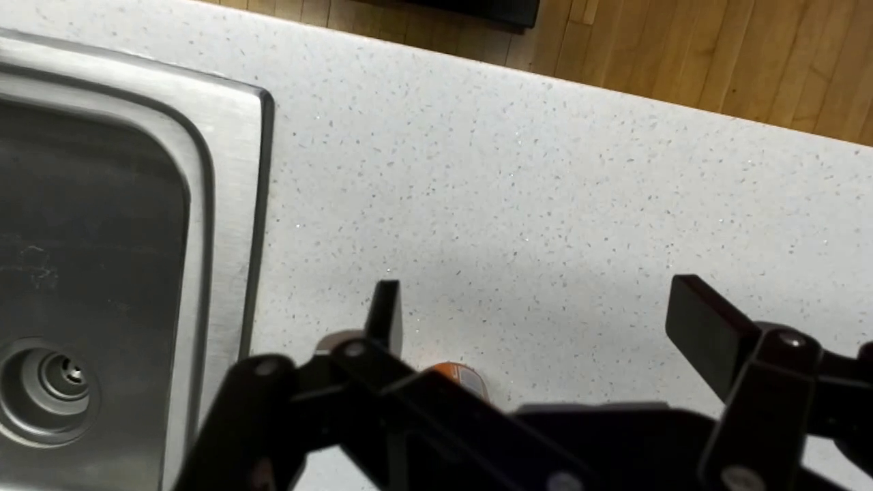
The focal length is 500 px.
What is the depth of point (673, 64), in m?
1.104
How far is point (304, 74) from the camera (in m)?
0.330
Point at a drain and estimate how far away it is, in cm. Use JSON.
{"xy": [46, 387], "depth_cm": 48.1}
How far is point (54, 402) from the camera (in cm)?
48.2
